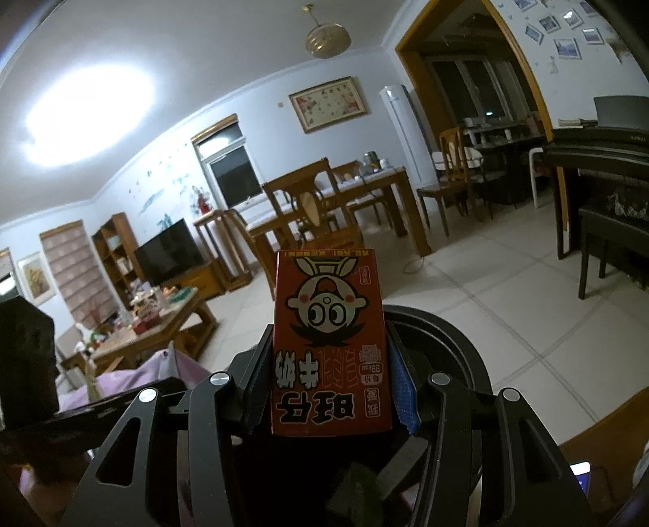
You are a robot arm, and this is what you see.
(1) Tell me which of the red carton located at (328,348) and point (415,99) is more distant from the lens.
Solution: point (415,99)
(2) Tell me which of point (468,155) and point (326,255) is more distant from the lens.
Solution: point (468,155)
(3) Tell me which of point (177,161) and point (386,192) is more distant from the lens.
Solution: point (177,161)
